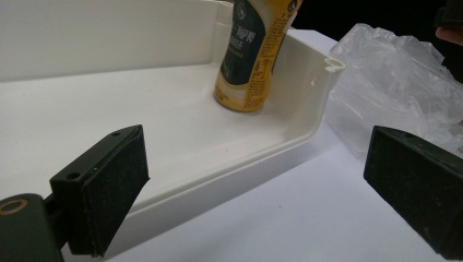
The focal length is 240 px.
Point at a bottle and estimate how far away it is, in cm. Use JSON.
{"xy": [262, 16], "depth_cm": 20.7}
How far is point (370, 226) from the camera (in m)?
0.18
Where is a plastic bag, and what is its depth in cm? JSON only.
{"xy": [398, 92], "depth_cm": 25.1}
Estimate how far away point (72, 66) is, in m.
0.24
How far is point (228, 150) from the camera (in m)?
0.21
